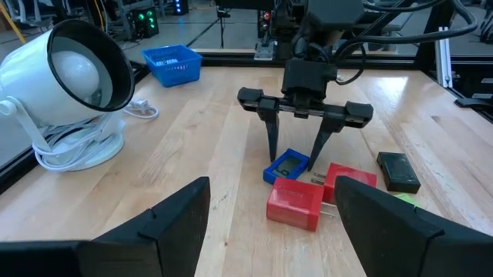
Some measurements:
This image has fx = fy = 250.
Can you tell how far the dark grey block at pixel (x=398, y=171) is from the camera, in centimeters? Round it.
Roughly 31cm
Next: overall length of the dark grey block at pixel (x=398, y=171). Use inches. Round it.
Roughly 2in
